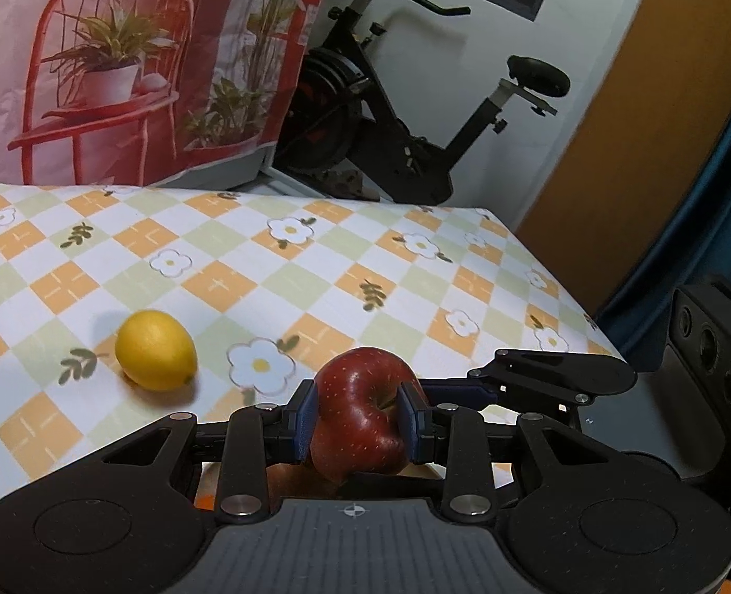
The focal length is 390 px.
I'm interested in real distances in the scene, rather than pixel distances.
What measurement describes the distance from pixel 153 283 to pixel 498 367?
30.5 centimetres

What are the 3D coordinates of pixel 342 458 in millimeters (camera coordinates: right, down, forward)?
(-9, 66, 150)

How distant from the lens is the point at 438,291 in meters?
0.468

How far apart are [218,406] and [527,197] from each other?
1.458m

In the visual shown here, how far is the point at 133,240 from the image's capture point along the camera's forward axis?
0.360m

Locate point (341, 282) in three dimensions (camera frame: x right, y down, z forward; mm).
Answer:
(-26, -15, 422)

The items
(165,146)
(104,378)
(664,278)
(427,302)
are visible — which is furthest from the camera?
(165,146)

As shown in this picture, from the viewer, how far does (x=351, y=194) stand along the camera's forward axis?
1.518 meters

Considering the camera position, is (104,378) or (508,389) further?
(104,378)

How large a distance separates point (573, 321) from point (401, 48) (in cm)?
130.6

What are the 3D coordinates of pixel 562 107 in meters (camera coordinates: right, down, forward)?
(0.731, -0.698, 1.184)

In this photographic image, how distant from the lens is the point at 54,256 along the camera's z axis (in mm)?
303

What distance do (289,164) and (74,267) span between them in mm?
1259

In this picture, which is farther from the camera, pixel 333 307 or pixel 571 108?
pixel 571 108

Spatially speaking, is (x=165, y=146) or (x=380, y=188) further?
(x=380, y=188)

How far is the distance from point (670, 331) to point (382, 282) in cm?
32.2

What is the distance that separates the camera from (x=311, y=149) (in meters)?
1.399

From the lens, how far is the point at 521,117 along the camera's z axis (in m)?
1.273

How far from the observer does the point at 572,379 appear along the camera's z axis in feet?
0.606

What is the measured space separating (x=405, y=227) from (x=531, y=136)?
1.061 m

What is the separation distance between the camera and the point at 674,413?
5.46 inches

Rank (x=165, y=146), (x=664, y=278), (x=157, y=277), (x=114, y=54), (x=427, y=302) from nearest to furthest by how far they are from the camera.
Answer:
(x=157, y=277)
(x=427, y=302)
(x=114, y=54)
(x=664, y=278)
(x=165, y=146)

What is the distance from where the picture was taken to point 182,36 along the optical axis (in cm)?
68.8
